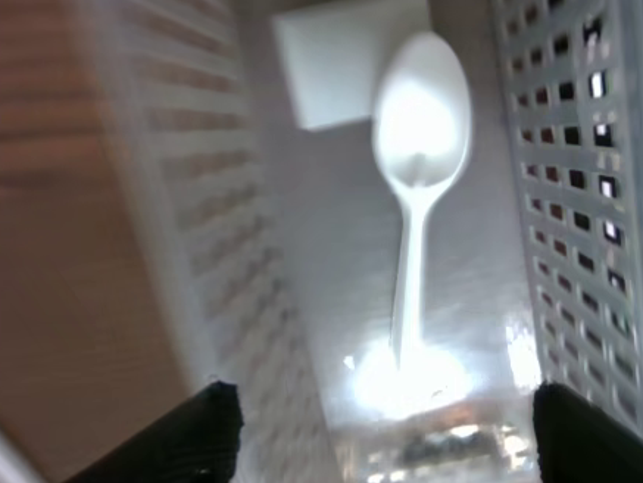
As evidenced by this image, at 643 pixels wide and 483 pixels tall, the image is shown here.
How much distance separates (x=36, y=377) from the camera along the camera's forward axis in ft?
0.812

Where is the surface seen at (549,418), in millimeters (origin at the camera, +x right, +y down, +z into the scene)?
(42, 33, 83)

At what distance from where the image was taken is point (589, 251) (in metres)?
0.144

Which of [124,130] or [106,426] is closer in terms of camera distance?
[124,130]

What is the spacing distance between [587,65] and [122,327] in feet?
0.719

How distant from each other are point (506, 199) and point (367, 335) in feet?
0.289

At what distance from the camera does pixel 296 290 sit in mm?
221

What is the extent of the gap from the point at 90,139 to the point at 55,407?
13.3cm

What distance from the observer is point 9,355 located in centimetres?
24.6

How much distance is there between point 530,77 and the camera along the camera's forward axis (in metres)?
0.163

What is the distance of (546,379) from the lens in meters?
0.213

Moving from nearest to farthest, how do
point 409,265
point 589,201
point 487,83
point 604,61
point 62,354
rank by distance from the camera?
point 604,61 → point 589,201 → point 487,83 → point 409,265 → point 62,354

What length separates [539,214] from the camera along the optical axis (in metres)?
0.181

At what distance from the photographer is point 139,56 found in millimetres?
208

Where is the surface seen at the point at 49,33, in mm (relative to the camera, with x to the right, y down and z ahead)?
(-111, -86, 210)

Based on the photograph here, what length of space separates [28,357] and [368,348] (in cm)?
16.2

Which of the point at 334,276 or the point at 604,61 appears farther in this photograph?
the point at 334,276

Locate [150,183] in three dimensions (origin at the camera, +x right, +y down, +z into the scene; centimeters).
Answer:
(-7.4, -2.6, 22.0)

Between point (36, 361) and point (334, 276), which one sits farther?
point (36, 361)

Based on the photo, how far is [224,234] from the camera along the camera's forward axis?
0.510 ft

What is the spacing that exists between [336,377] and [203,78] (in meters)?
0.142

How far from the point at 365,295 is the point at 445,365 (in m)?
0.051

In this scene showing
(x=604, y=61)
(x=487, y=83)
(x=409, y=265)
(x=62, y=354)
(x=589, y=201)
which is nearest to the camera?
(x=604, y=61)
